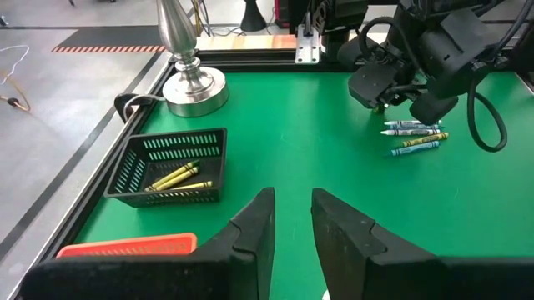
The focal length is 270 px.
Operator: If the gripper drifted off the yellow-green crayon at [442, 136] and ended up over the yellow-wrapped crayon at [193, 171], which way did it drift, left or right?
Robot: left
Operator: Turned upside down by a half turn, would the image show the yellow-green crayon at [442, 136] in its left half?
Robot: yes
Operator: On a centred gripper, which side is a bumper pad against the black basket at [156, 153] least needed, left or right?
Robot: right
